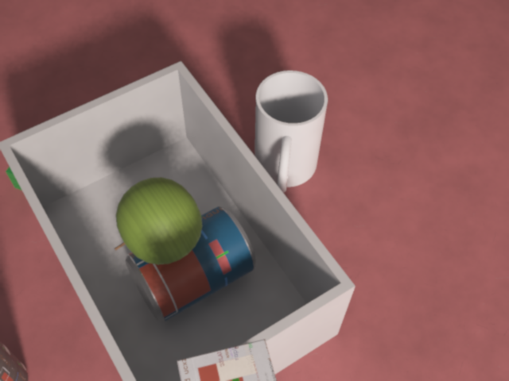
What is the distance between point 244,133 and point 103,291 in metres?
0.251

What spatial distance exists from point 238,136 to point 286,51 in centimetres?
26.5

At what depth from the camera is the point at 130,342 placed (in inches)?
24.92

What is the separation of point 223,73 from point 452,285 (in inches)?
15.04

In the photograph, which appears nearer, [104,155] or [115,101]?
[115,101]

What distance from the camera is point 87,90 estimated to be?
80.6 centimetres

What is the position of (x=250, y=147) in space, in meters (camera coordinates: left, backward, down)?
(0.004, -0.763, -0.051)

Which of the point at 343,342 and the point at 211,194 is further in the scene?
the point at 211,194

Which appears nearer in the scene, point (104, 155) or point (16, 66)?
point (104, 155)

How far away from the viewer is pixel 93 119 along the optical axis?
0.652 metres

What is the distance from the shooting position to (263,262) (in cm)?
68.1

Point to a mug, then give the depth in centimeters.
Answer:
(298,139), 65.8 centimeters

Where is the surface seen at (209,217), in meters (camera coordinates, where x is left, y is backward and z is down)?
(0.044, -0.629, 0.027)

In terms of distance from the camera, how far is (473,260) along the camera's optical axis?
688mm

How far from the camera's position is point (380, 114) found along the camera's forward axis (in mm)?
792

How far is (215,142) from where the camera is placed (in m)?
0.672

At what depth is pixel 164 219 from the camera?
541 millimetres

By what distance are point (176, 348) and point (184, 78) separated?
27.2 cm
